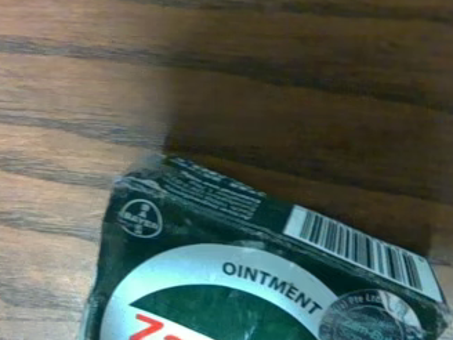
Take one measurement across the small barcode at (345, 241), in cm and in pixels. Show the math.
Real span: about 3.1 cm
Endpoints: (289, 217), (436, 281)
Apparent span = sqrt((436 - 289)^2 + (281 - 217)^2) = 160 px
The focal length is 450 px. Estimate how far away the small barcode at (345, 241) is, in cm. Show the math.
Distance from the camera = focal length * real span / apparent span = 450 * 3.1 / 160 = 8.7 cm
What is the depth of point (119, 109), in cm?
9.7
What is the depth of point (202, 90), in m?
0.094
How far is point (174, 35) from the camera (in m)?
0.091
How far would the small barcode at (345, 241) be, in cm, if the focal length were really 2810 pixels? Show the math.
Distance from the camera = focal length * real span / apparent span = 2810 * 3.1 / 160 = 54.4 cm
